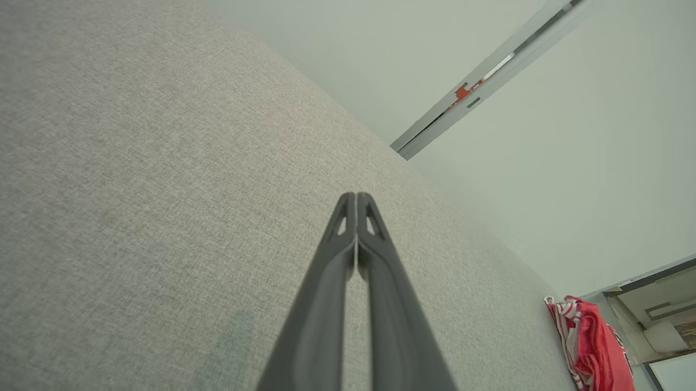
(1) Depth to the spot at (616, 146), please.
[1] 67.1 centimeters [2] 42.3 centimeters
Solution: [1] 67.1 centimeters
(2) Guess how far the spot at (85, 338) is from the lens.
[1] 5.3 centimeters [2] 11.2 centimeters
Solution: [2] 11.2 centimeters
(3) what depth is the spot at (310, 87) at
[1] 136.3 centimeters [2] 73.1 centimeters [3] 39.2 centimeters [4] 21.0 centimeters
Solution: [3] 39.2 centimeters
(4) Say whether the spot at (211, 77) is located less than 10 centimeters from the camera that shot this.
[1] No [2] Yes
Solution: [1] No
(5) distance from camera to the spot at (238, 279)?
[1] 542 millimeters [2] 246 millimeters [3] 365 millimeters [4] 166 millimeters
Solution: [4] 166 millimeters
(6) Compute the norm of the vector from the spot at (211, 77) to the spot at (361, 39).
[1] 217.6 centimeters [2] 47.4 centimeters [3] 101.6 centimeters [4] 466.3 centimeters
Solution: [2] 47.4 centimeters
